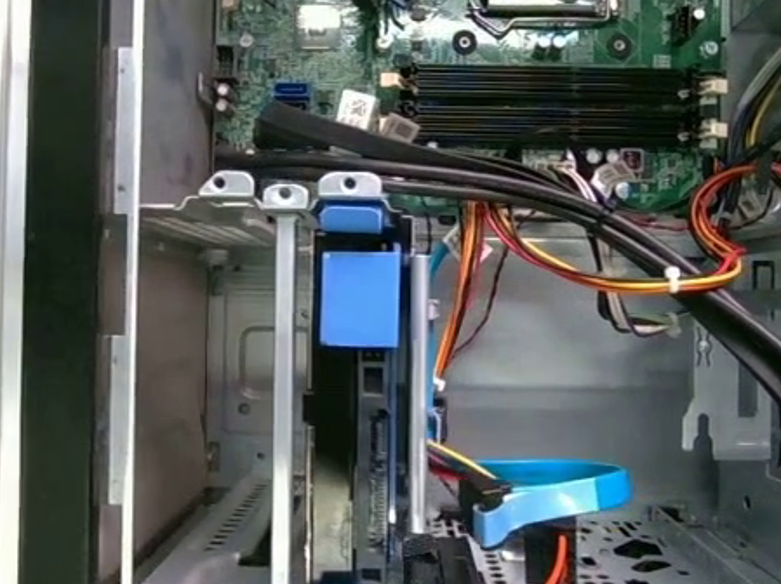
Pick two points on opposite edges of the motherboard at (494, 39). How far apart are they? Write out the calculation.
True size: about 24.6 cm
Endpoints: (216, 39), (720, 39)
Apparent size = 720 - 216 = 504 px
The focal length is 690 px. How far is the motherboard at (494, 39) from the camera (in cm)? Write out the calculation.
Depth = focal length * true size / apparent size = 690 * 24.6 / 504 = 33.7 cm
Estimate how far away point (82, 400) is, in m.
0.17
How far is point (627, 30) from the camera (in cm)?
33.4
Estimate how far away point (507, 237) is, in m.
0.27
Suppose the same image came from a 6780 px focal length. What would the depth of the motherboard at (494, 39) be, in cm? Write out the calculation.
Depth = focal length * true size / apparent size = 6780 * 24.6 / 504 = 330.9 cm
